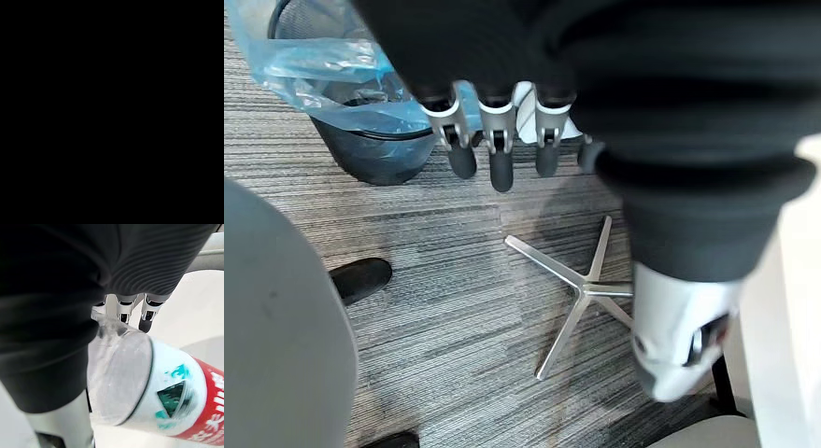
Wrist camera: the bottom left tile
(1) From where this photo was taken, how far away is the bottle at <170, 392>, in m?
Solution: Roughly 0.082 m from the viewpoint.
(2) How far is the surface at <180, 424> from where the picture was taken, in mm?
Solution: Depth: 86 mm.
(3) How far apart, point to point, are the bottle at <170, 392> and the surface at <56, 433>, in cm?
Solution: They're about 6.4 cm apart.
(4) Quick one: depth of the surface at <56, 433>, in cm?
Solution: It's 6.4 cm away.
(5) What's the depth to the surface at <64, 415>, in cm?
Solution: That's 6.4 cm.
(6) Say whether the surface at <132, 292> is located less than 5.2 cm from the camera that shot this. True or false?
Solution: false
